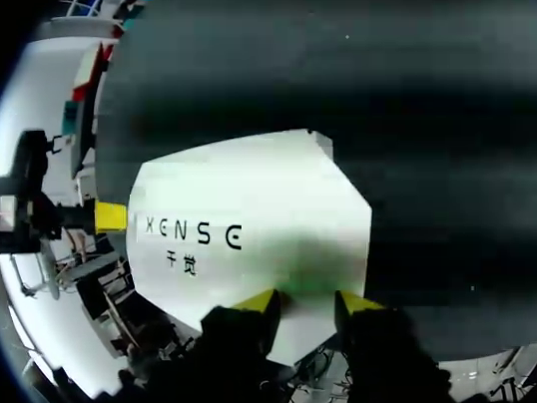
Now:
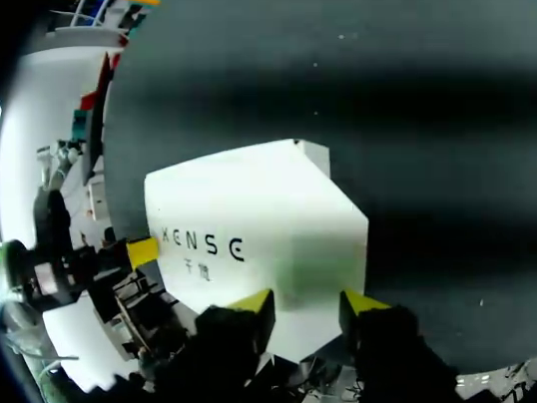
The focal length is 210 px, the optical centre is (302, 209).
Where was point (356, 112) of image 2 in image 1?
[363, 111]
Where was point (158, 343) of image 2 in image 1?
[146, 339]
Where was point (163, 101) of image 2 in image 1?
[162, 91]
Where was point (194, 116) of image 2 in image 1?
[196, 107]
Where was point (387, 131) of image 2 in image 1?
[391, 130]
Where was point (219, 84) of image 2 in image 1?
[224, 76]
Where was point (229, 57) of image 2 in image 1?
[235, 50]
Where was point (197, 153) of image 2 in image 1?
[198, 144]
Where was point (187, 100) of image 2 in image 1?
[188, 91]
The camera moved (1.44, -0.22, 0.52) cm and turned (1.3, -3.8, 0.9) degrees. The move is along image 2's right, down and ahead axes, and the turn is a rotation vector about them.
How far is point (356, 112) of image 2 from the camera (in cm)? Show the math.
Match in image 1: (363, 111)
Lens distortion: too large to triangulate
Depth by eye ≈ 12.1 cm
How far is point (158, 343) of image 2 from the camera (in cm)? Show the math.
Match in image 1: (146, 339)
Lens distortion: too large to triangulate
Depth by eye ≈ 172.1 cm
